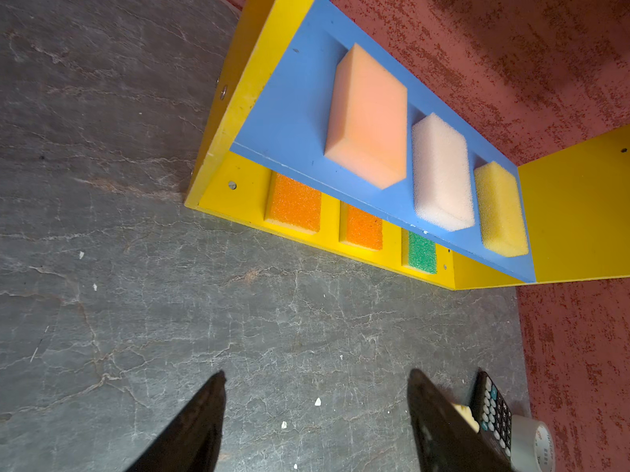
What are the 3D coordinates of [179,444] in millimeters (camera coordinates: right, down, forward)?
(-33, 47, 65)

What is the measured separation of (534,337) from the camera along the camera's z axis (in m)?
0.693

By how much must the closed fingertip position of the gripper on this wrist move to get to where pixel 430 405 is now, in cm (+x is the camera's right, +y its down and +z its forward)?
(3.3, -0.5, -1.9)

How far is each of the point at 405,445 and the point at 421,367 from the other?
107 mm

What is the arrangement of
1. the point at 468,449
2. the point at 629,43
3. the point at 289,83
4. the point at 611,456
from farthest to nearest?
the point at 611,456 > the point at 629,43 > the point at 289,83 > the point at 468,449

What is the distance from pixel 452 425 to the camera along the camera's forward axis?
0.068 meters

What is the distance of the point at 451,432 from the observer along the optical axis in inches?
2.59

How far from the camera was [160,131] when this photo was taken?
297mm

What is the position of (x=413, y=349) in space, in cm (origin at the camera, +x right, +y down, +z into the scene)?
(16.4, 17.6, 44.3)

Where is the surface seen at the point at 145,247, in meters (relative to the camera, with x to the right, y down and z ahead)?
(-0.169, 0.010, 0.265)

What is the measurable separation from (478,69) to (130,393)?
62.6 cm

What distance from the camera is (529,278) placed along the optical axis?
41.0cm

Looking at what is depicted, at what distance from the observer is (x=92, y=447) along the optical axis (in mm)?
216

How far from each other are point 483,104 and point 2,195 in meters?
0.678

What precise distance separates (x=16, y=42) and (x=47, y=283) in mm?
211

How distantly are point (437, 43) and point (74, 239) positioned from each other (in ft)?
1.739

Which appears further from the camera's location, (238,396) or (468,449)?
(238,396)

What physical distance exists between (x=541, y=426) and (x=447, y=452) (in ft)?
2.283

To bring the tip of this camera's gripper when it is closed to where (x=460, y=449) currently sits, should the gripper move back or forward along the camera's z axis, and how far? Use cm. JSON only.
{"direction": "back", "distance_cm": 3.3}

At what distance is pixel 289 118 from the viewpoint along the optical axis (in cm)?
21.5

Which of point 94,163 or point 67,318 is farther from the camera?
point 94,163

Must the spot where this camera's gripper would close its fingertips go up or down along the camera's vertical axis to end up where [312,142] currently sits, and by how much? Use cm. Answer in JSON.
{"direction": "up", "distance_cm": 12.4}

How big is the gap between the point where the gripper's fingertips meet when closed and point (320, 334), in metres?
0.268

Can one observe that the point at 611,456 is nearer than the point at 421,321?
No

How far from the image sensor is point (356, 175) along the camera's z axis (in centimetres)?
24.2

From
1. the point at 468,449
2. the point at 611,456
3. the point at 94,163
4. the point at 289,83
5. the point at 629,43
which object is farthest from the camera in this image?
the point at 611,456

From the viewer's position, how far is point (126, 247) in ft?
0.844
